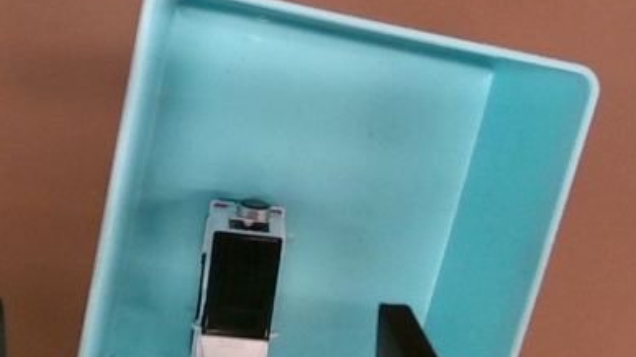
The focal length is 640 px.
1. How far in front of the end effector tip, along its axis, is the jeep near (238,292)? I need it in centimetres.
Roughly 22.0 cm
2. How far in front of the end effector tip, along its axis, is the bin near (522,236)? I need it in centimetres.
Roughly 19.6 cm
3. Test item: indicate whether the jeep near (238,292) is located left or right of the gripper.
Right
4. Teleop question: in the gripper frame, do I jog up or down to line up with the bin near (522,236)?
Down
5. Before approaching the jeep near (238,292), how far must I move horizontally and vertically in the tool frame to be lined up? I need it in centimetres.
Right 1.3 cm / down 9.2 cm
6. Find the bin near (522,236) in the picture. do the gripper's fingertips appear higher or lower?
Lower
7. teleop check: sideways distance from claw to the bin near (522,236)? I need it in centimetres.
Right 17.7 cm
